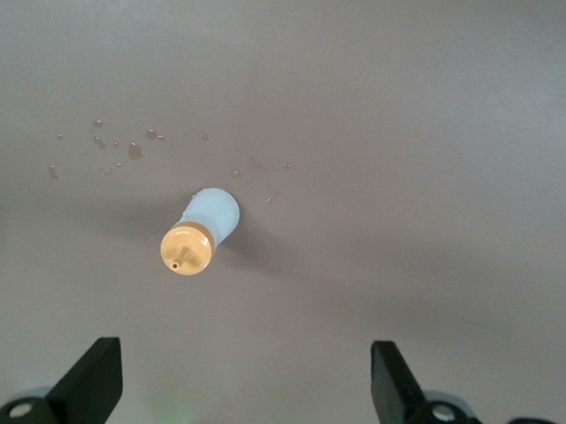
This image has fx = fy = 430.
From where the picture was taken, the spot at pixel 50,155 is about 58.1 centimeters away.
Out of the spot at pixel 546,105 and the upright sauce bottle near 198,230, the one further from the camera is the spot at pixel 546,105.
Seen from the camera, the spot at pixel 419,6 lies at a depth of 52.2 centimeters.
